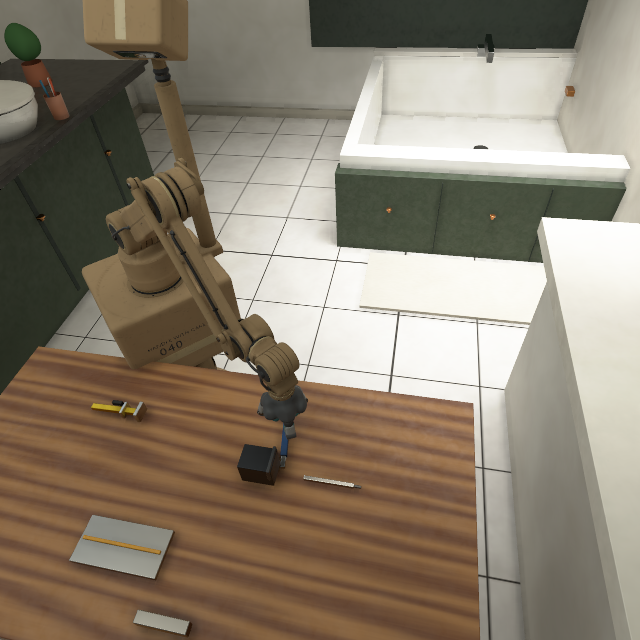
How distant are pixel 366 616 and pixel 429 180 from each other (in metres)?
2.22

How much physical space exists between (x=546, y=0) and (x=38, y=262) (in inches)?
151.93

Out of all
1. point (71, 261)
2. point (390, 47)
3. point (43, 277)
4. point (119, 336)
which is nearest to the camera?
point (119, 336)

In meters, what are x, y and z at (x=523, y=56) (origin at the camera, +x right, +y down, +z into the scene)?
(1.534, -1.987, 3.574)

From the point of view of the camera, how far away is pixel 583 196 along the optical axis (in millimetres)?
2504

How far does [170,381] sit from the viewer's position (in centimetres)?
134.4

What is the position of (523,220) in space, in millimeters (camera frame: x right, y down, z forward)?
(1147, -561, 2672)

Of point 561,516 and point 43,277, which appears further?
point 43,277

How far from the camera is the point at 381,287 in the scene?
273.8 centimetres

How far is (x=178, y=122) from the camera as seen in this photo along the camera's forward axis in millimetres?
1194

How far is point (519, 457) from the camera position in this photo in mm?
1857

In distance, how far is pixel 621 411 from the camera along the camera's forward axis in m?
1.10

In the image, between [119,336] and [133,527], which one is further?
[119,336]

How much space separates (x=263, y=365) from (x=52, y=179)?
219.2 centimetres

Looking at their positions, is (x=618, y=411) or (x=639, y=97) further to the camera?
(x=639, y=97)

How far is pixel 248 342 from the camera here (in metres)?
1.01

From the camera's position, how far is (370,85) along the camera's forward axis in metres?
3.35

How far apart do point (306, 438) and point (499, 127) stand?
351.4 centimetres

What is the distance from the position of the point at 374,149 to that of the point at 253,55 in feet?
7.17

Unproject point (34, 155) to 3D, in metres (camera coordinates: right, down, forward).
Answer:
(-1.318, -0.759, 2.188)

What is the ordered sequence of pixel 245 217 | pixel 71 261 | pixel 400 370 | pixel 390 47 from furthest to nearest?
1. pixel 390 47
2. pixel 245 217
3. pixel 71 261
4. pixel 400 370

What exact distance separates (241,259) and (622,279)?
2154 mm

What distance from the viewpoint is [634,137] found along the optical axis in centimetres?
240.5
